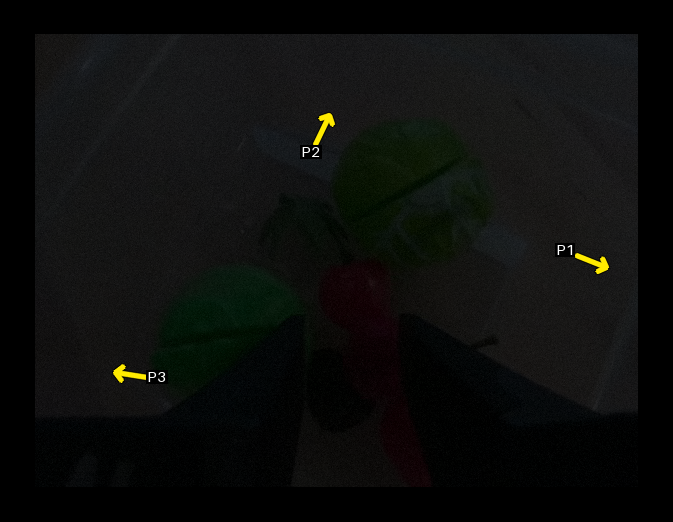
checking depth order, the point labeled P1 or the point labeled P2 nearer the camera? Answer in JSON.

{"value": "point labeled P1"}

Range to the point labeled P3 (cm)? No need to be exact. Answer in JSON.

{"value_cm": 16}

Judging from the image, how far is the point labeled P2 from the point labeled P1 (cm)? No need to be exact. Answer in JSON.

{"value_cm": 13}

